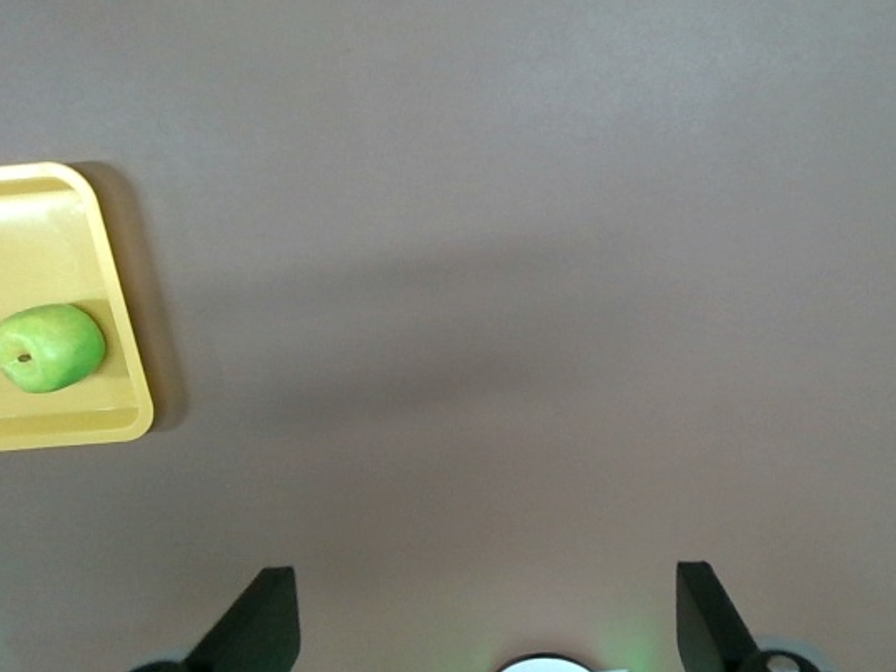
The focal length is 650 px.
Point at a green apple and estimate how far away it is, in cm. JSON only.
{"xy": [47, 346], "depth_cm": 55.6}
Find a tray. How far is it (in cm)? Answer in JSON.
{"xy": [50, 239], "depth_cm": 59.1}
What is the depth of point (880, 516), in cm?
65.4
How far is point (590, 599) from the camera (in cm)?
69.4
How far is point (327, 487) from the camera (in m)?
0.664
